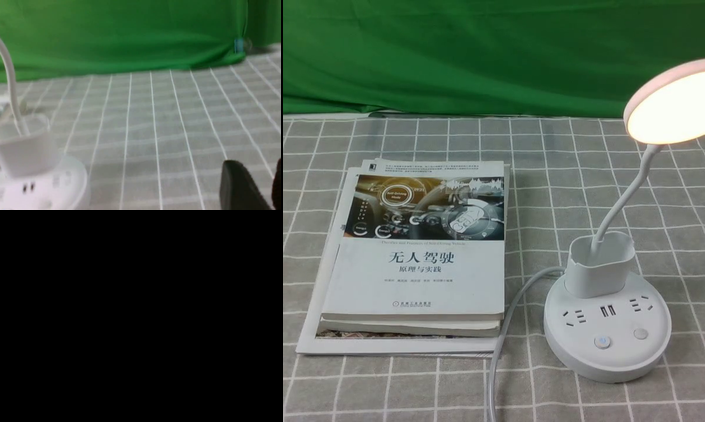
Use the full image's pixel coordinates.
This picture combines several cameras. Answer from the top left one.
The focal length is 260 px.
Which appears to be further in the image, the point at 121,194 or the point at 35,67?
the point at 35,67

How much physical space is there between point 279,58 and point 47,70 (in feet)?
1.885

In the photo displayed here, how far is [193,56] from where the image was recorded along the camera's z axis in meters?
0.647

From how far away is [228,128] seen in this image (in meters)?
0.428

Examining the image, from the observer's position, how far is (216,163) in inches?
14.23

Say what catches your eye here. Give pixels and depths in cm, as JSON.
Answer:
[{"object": "lamp", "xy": [26, 151], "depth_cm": 32.9}]

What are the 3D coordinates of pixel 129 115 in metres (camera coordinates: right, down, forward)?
(-0.019, 0.019, 0.482)

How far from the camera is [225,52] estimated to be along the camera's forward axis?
0.642 m

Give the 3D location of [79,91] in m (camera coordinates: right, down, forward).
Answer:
(-0.130, -0.029, 0.580)

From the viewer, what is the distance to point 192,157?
375mm

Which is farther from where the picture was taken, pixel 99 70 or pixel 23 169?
pixel 99 70

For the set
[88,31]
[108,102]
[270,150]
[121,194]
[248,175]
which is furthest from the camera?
[88,31]

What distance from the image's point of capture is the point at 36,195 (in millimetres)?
303

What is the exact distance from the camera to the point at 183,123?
1.468ft

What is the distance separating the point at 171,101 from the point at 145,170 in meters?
0.189

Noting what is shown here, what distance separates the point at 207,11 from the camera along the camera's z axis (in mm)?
593

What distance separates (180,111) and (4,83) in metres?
0.425

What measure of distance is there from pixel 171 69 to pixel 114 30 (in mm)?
162
